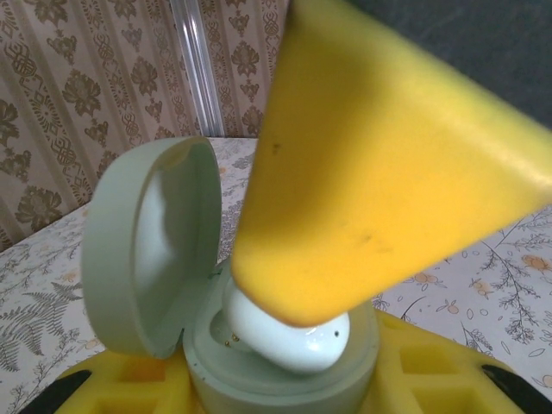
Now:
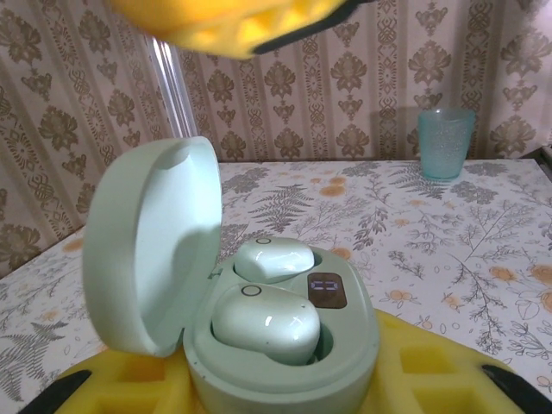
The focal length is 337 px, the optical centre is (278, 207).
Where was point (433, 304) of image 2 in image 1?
[460, 289]
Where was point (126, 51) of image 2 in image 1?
[151, 17]
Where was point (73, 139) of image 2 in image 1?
[96, 105]
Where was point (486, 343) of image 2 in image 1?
[516, 332]
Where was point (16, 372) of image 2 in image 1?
[37, 327]
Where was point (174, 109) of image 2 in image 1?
[197, 80]
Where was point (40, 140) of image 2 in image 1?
[64, 104]
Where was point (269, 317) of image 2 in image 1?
moved
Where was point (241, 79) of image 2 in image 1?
[267, 52]
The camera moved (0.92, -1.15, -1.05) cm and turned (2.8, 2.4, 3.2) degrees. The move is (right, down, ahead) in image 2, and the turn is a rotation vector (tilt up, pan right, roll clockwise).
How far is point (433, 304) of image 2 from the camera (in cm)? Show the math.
Same point in image 1: (460, 289)
Lens distortion: small
Without the rotation = (460, 289) rotated by (-2.8, -2.4, -3.2) degrees = (449, 295)
Disparity in x = 449 - 433 = 16 px
Pixels from centre = 449 - 278 = 171 px
Depth = (focal length * move right - pixels from centre * move ahead) / disparity = (337 * 0.92 - 171 * (-1.05)) / 16 = (310.04 - (-179.55)) / 16 = 489.59 / 16 = 30.6 cm
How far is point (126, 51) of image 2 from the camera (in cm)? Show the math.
Same point in image 1: (151, 17)
Lens distortion: small
Without the rotation = (151, 17) rotated by (-2.8, -2.4, -3.2) degrees = (128, 43)
Disparity in y = 43 - 51 = -8 px, too small to triangulate
Estimated depth ≈ 66.4 cm
